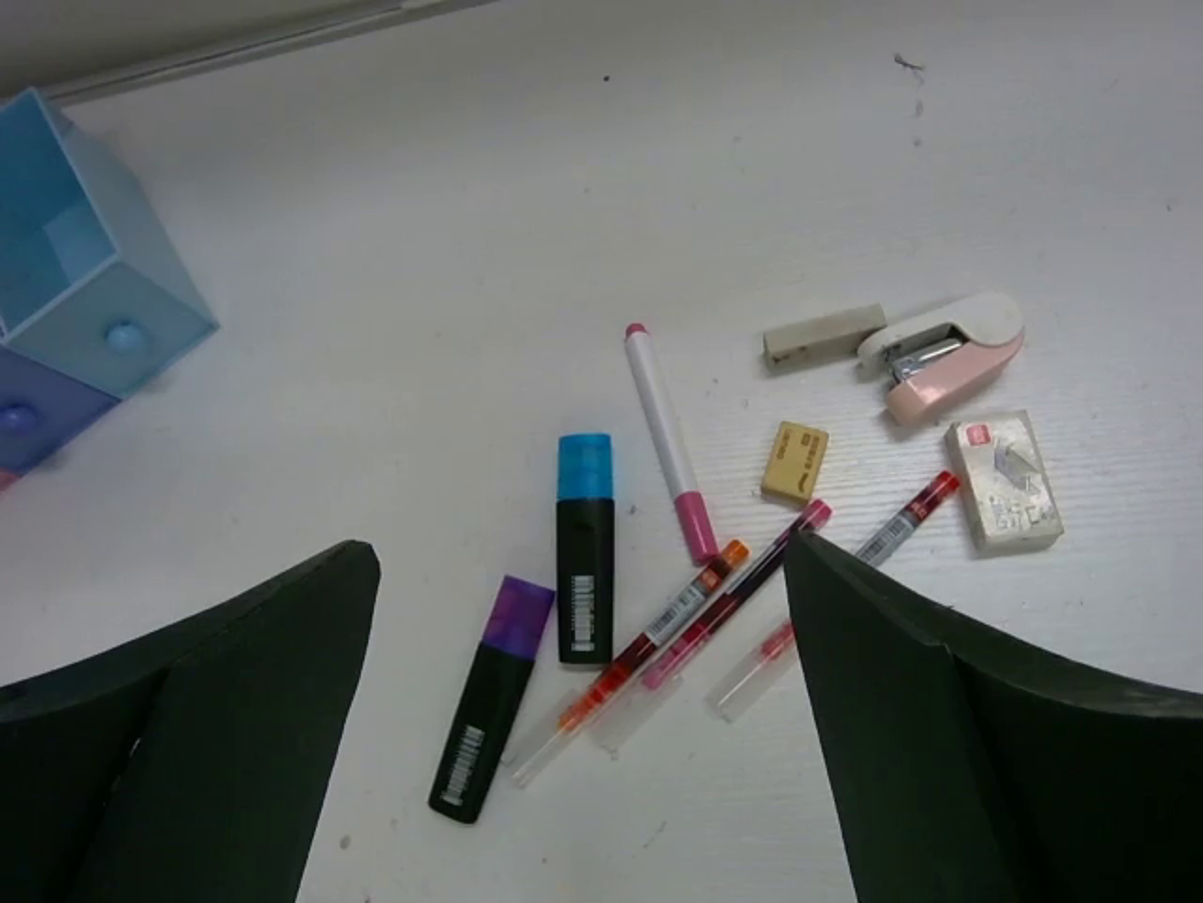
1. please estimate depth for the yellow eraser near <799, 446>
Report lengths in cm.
32.9 centimetres
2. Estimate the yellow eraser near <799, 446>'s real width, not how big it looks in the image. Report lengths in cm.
2.1 centimetres
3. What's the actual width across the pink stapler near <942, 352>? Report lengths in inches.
1.6 inches
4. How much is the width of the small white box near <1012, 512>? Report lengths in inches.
1.3 inches
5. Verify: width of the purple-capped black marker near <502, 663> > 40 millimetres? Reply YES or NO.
NO
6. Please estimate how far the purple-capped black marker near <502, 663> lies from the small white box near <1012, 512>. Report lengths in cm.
22.2 centimetres
